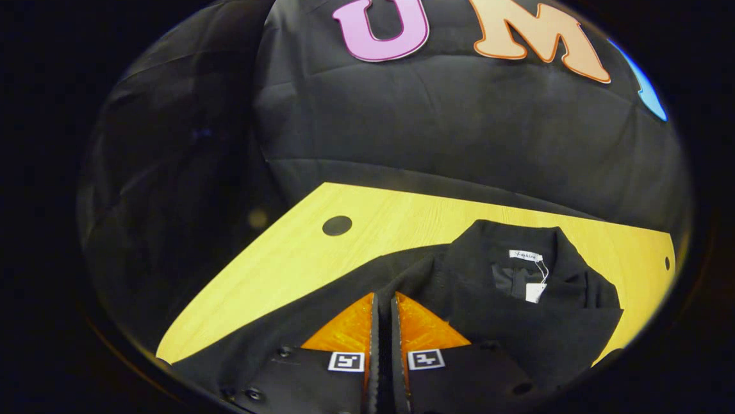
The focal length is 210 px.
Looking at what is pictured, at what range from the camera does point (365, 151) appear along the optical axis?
1.880 feet

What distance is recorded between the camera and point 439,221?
0.310 meters

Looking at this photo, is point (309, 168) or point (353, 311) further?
point (309, 168)

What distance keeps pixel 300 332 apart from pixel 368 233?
0.592 ft

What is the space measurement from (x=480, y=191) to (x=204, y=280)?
0.941 m

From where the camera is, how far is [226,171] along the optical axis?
625mm

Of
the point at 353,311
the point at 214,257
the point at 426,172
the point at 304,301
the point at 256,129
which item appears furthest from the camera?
the point at 256,129

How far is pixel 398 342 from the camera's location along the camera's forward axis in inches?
3.07

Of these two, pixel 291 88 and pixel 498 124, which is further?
pixel 291 88

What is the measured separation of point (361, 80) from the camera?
1.495ft

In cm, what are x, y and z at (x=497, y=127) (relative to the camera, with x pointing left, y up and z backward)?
(-27.2, 19.9, -35.9)

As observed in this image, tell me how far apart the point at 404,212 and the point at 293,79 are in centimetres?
57.6

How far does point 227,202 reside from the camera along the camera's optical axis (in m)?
0.644

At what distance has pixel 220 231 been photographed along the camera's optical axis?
0.624 meters

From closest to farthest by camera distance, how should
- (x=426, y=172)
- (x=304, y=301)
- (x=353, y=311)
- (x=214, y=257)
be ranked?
(x=353, y=311) → (x=304, y=301) → (x=426, y=172) → (x=214, y=257)

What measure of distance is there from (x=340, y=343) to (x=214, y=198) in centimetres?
74.1

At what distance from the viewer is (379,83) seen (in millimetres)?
441

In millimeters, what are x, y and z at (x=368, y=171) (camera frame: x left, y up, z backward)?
(-4, 119, -602)

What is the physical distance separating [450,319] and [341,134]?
573 millimetres

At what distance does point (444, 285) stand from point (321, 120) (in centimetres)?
58.7

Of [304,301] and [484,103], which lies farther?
[484,103]

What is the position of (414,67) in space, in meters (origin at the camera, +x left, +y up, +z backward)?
(-0.100, 0.366, -0.378)

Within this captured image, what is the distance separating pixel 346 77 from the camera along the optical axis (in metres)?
0.467
